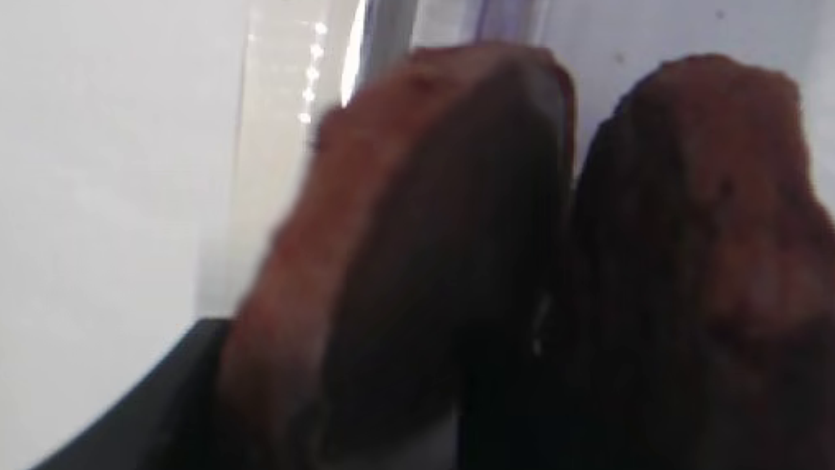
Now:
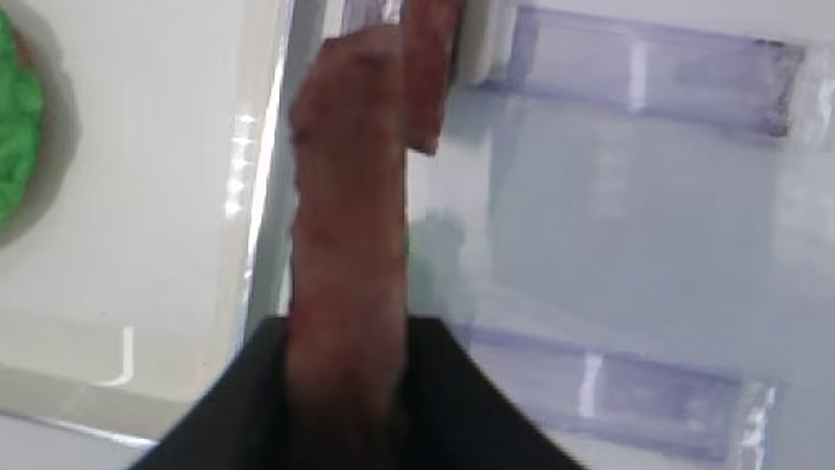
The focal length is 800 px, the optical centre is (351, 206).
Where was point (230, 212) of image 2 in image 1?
out of view
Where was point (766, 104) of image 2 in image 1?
out of view
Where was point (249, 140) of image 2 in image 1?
hidden
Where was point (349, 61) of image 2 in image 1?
moved
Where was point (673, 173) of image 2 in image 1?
out of view
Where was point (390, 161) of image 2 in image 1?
moved
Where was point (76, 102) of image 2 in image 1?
out of view
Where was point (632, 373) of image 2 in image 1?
out of view
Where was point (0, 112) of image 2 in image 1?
out of view
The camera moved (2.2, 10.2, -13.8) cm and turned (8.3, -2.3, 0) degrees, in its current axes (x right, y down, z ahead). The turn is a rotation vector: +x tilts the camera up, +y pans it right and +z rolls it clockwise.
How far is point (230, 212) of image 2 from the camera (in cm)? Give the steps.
Same point in image 1: out of view, so can't triangulate
Depth by eye ≈ 31.7 cm
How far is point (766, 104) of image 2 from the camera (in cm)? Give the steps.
Same point in image 1: out of view, so can't triangulate
Depth by eye ≈ 29.1 cm
